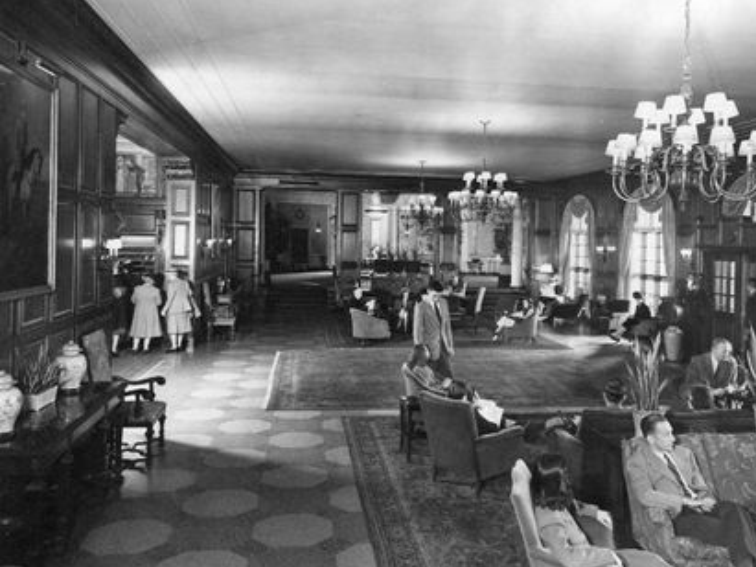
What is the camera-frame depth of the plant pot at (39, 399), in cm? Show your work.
Edges: (25, 403), (57, 391)
True span across the view ≈ 20.3 cm
Span in the image = sqrt((57 - 25)^2 + (403 - 391)^2) = 34 px
Focal length ≈ 720 px
Distance = focal length * true span / span in the image = 720 * 20.3 / 34 = 429.9 cm
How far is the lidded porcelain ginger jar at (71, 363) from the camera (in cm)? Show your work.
Edges: (69, 341), (76, 391)
True span across the view ≈ 33.6 cm
Span in the image = sqrt((76 - 69)^2 + (391 - 341)^2) = 50 px
Distance = focal length * true span / span in the image = 720 * 33.6 / 50 = 483.8 cm
